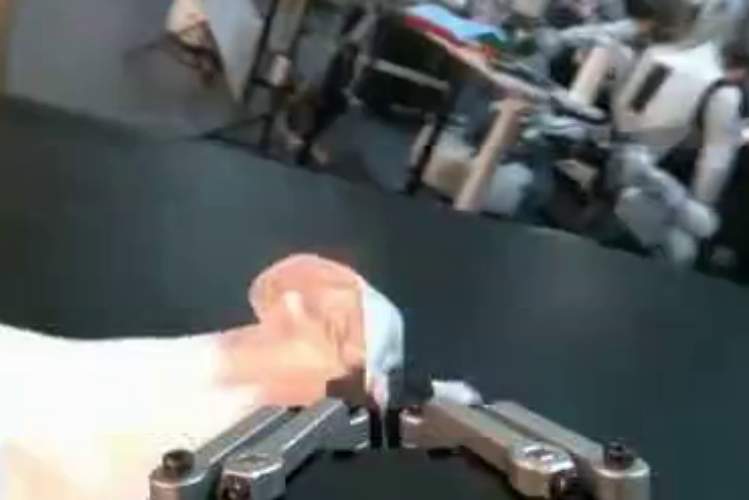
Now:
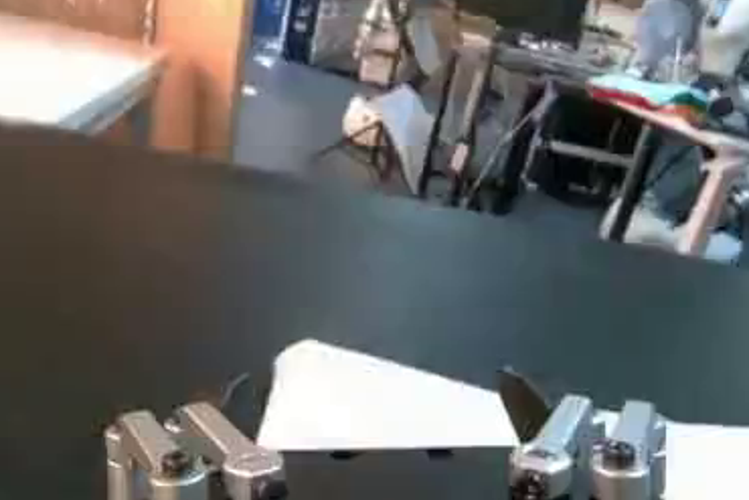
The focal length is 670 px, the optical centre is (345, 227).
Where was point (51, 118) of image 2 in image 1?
out of view
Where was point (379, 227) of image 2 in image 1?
[128, 167]
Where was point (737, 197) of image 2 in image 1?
[525, 134]
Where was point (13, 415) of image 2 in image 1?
out of view
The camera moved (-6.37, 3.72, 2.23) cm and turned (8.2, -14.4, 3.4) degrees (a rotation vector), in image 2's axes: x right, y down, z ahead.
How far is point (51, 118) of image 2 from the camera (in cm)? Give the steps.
In image 1: out of view, so can't triangulate
Depth by eye ≈ 63.4 cm
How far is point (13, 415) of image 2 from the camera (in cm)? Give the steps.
In image 1: out of view, so can't triangulate
Depth by eye ≈ 26.5 cm
